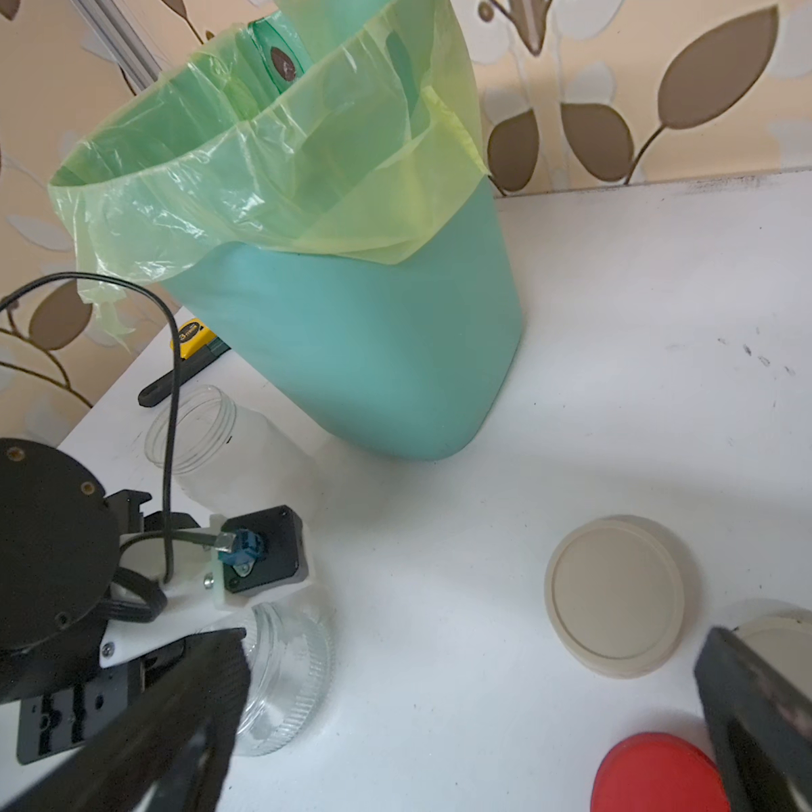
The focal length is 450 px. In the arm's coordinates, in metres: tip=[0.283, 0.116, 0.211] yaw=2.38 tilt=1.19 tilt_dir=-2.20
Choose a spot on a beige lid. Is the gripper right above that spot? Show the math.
Beige lid: at (614, 590)
Going straight down, the gripper lands at: (595, 753)
Gap right in the image ≈ 0.026 m
Gap up in the image ≈ 0.072 m
Image right, in the arm's axes = (cos(yaw), sin(yaw)) = (cos(2.38), sin(2.38)) = (-0.724, 0.690)
Image up, in the arm's axes = (-sin(yaw), cos(yaw)) = (-0.690, -0.724)
Move = gap right * image right + gap up * image up = 0.026 * (-0.724, 0.690) + 0.072 * (-0.690, -0.724) = (-0.069, -0.034) m
Goal = tip + move = (0.283, 0.116) + (-0.069, -0.034) = (0.214, 0.082) m
Length of the move = sqrt((-0.069)^2 + (-0.034)^2) = 0.077 m
Lined up (within 0.02 m)? 0.077 >= 0.02, so no
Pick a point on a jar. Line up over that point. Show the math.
Jar: at (240, 469)
Going straight down, the gripper lands at: (595, 753)
Gap right in the image ≈ -0.215 m
Gap up in the image ≈ 0.154 m
Image right, in the arm's axes = (cos(yaw), sin(yaw)) = (cos(2.38), sin(2.38)) = (-0.724, 0.690)
Image up, in the arm's axes = (-sin(yaw), cos(yaw)) = (-0.690, -0.724)
Move = gap right * image right + gap up * image up = -0.215 * (-0.724, 0.690) + 0.154 * (-0.690, -0.724) = (0.049, -0.260) m
Goal = tip + move = (0.283, 0.116) + (0.049, -0.260) = (0.332, -0.144) m
Length of the move = sqrt(0.049^2 + (-0.260)^2) = 0.265 m
Lined up to begin with (within 0.02 m)? 0.265 >= 0.02, so no
